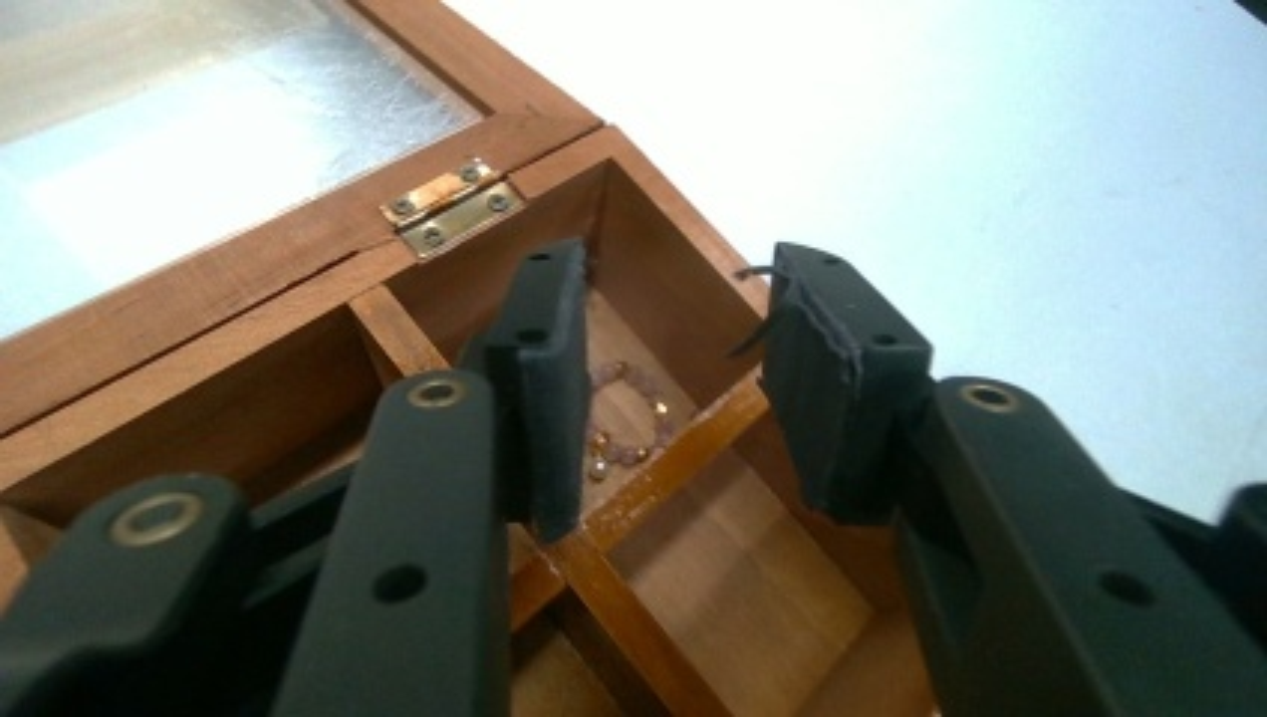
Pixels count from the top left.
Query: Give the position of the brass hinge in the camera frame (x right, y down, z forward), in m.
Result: -0.037, -0.030, 0.130
